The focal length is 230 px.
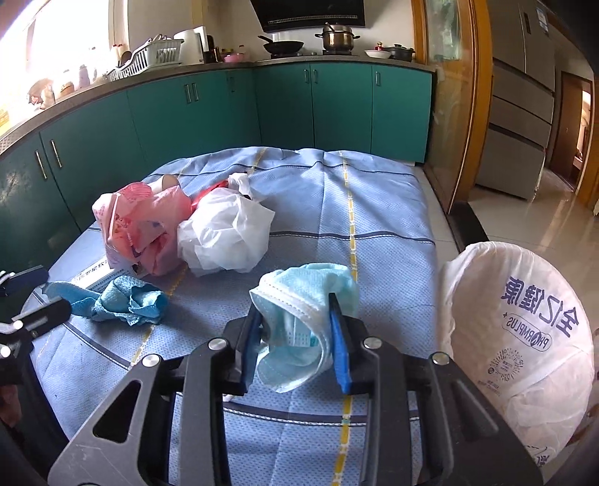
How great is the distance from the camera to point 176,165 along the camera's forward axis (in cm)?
40.7

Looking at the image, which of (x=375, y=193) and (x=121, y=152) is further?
(x=121, y=152)

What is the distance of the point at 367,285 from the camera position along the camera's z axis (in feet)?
0.58

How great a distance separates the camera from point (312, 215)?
0.25 m

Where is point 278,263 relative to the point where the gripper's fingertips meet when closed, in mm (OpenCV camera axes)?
(-17, -18, 72)

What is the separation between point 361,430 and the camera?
0.308 ft

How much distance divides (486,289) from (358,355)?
0.947 feet

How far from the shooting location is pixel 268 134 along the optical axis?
1628mm

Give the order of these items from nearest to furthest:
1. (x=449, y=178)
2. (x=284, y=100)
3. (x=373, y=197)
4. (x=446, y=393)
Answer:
(x=446, y=393) < (x=373, y=197) < (x=449, y=178) < (x=284, y=100)

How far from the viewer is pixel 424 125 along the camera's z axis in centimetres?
127.7

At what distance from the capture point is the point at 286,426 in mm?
100

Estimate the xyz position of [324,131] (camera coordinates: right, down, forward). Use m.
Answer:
(0.199, -0.803, 1.524)

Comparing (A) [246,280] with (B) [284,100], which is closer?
(A) [246,280]

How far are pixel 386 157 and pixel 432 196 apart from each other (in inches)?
20.25

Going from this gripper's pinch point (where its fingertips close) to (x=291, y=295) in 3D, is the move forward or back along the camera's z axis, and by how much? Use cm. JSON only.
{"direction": "back", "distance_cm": 2.4}

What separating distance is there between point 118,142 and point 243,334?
0.85m

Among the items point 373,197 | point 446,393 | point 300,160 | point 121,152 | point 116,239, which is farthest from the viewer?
point 121,152

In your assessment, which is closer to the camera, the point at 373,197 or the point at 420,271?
the point at 420,271

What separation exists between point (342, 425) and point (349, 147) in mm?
1703

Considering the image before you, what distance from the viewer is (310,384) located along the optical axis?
0.396ft

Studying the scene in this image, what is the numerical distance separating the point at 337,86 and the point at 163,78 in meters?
1.10

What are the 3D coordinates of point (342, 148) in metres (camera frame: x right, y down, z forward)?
(0.337, -0.691, 1.575)

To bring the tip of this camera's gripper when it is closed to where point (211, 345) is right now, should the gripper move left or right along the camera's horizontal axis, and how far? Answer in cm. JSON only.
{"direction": "left", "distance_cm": 3.2}

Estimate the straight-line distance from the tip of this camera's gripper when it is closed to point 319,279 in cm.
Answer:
2.4

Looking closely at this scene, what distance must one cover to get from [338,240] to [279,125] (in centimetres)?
161.2

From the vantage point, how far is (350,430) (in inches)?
3.74

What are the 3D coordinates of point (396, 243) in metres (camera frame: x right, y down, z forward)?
(0.095, 0.001, 0.206)
